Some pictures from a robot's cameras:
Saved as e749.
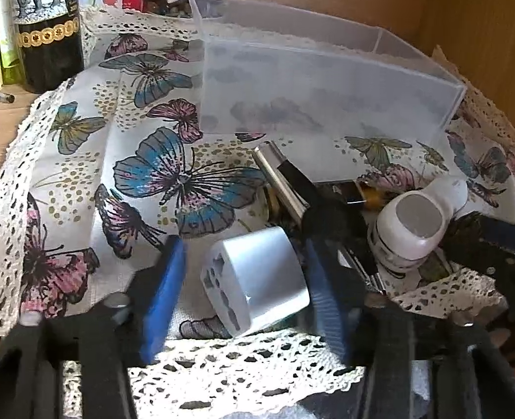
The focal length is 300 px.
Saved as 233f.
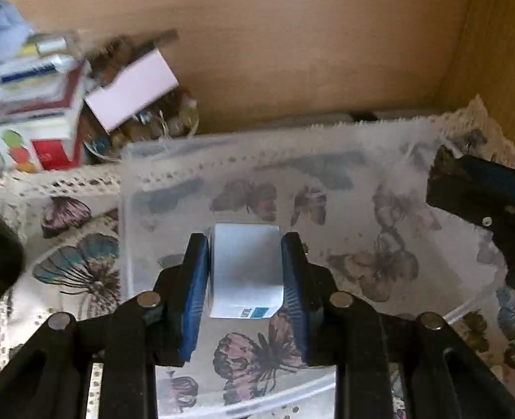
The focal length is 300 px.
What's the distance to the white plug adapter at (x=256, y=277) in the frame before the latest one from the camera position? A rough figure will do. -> Around 11 centimeters
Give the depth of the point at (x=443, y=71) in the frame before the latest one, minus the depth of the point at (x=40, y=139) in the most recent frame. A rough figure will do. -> 8 centimeters
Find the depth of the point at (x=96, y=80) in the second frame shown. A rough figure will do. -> Around 19 centimeters
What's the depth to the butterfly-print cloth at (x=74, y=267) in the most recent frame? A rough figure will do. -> Around 18 centimeters
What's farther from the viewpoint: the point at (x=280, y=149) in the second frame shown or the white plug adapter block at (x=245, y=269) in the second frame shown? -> The point at (x=280, y=149) in the second frame shown
